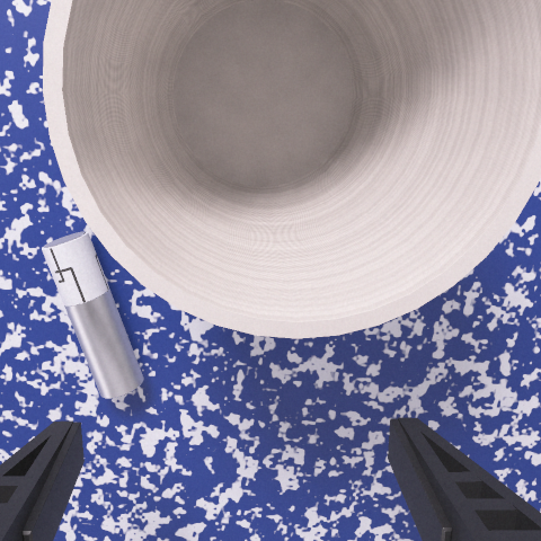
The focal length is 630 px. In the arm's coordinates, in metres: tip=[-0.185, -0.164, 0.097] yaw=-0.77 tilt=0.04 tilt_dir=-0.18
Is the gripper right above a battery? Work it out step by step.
Battery: at (94, 313)
Spot straight below the gripper: (228, 348)
Gap right in the picture ≈ -0.040 m
Gap up in the picture ≈ 0.017 m
Picture right, in the arm's axes = (cos(yaw), sin(yaw)) = (cos(-0.77), sin(-0.77)) = (0.718, -0.696)
Picture up, in the arm's axes = (-sin(yaw), cos(yaw)) = (0.696, 0.718)
Move = gap right × picture right + gap up × picture up = -0.040 × (0.718, -0.696) + 0.017 × (0.696, 0.718) = (-0.017, 0.040) m
New position = tip + move = (-0.185, -0.164) + (-0.017, 0.040) = (-0.202, -0.124) m
Length of the move = √((-0.017)² + 0.040²) = 0.043 m
Lined up (within 0.02 m)? 0.043 ≥ 0.02, so no
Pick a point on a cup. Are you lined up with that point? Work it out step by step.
Cup: at (302, 147)
Spot straight below the gripper: (228, 348)
Gap right in the picture ≈ 0.021 m
Gap up in the picture ≈ 0.064 m
Picture right, in the arm's axes = (cos(yaw), sin(yaw)) = (cos(-0.77), sin(-0.77)) = (0.718, -0.696)
Picture up, in the arm's axes = (-sin(yaw), cos(yaw)) = (0.696, 0.718)
Move = gap right × picture right + gap up × picture up = 0.021 × (0.718, -0.696) + 0.064 × (0.696, 0.718) = (0.060, 0.031) m
New position = tip + move = (-0.185, -0.164) + (0.060, 0.031) = (-0.125, -0.133) m
Length of the move = √(0.060² + 0.031²) = 0.068 m
Lined up (within 0.02 m)? 0.068 ≥ 0.02, so no
